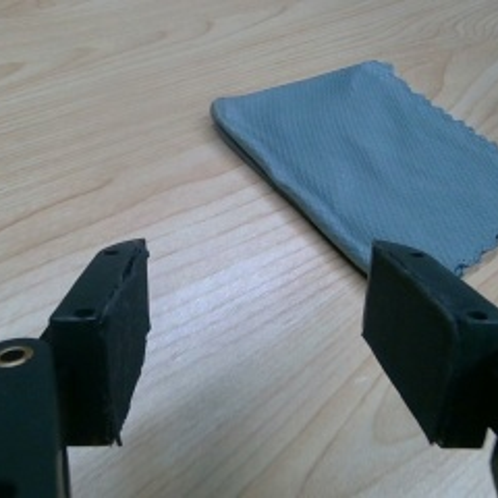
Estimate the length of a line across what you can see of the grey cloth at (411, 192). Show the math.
True size ~ 12.4 cm
Endpoints: (264, 91), (492, 247)
Apparent size = sqrt((492 - 264)**2 + (247 - 91)**2) = 276 px
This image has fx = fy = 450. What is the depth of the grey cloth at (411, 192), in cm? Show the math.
Depth = focal length * true size / apparent size = 450 * 12.4 / 276 = 20.2 cm
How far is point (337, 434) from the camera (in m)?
0.13
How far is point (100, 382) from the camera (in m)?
0.07
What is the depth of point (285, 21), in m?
0.29
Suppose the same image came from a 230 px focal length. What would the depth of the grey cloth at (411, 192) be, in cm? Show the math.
Depth = focal length * true size / apparent size = 230 * 12.4 / 276 = 10.3 cm
